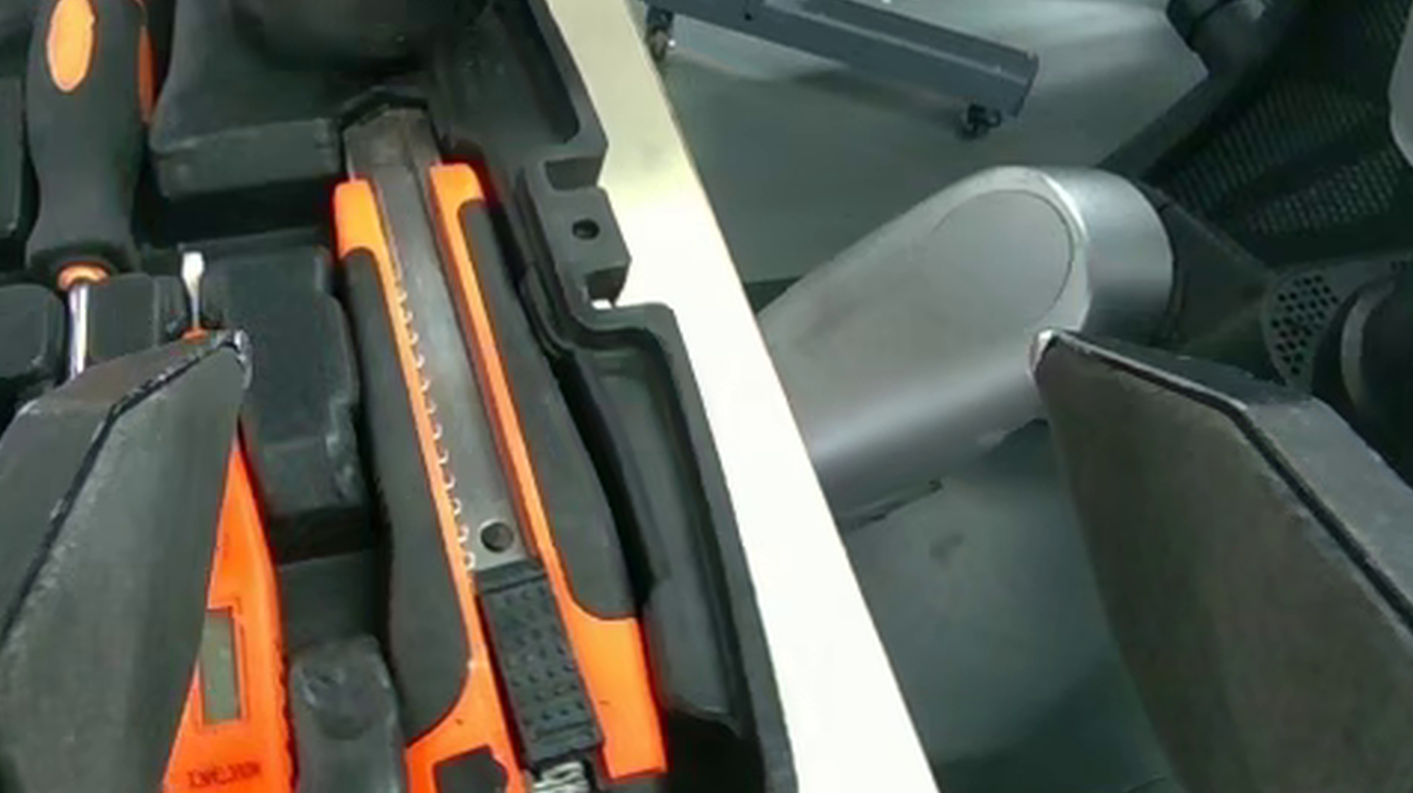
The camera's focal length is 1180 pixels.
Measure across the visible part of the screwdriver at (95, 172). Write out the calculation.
Physical span ≈ 1.8 cm
Edge pixels: (37, 172), (138, 172)
Span in pixels = 138 - 37 = 101 px
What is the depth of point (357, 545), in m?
0.193
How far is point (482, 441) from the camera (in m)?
0.195
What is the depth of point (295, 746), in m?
0.162
